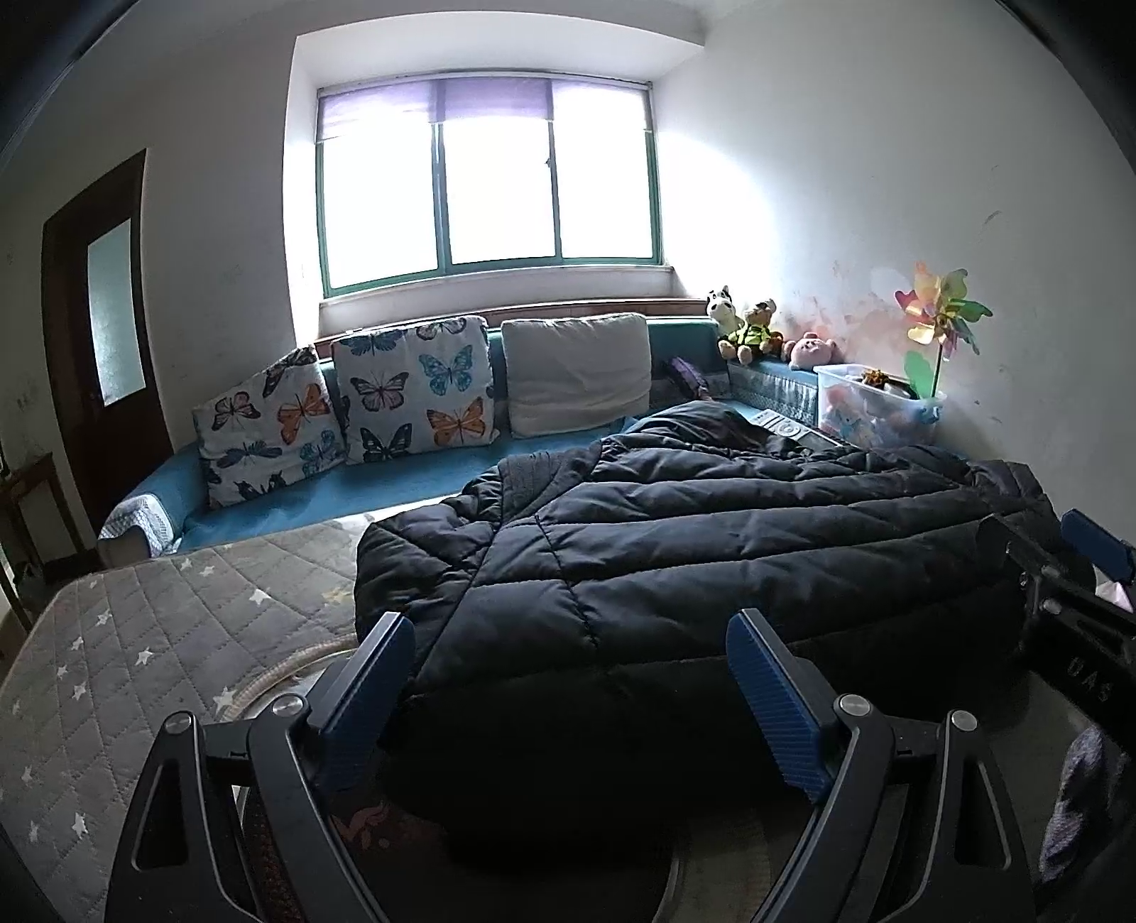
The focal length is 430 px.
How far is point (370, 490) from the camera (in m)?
1.756
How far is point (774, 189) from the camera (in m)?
1.751
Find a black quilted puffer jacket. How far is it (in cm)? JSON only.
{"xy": [569, 597], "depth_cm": 21.4}
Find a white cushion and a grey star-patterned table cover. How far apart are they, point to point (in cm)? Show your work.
White cushion: pixel (577, 373), depth ≈ 215.1 cm
Grey star-patterned table cover: pixel (282, 594), depth ≈ 40.4 cm
Offset in the image plane ≈ 81.9 cm
Depth offset = 215.1 − 40.4 = 174.7 cm
Total distance = √(offset in the image plane² + depth offset²) = √(81.9² + 174.7²) = 192.9 cm
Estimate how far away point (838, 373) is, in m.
1.492
